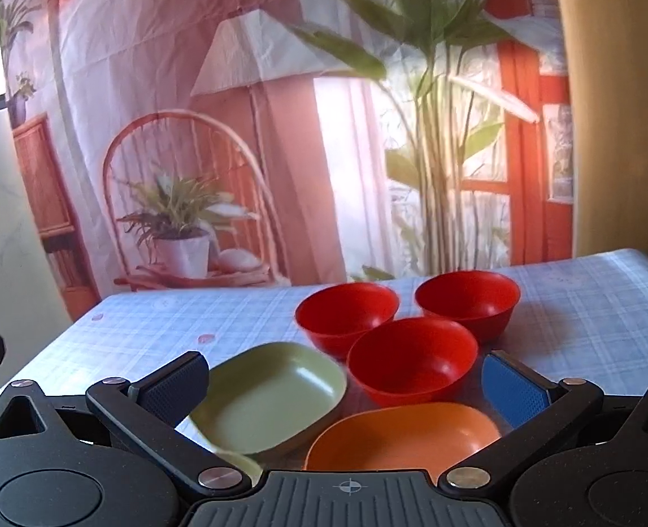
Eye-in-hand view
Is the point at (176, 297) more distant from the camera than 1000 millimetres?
No.

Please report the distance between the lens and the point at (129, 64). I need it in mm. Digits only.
685

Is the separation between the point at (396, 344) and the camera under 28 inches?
Yes.

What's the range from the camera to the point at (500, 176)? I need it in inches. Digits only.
23.1

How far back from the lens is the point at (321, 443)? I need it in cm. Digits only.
31.0

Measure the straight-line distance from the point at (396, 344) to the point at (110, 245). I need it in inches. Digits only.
29.9

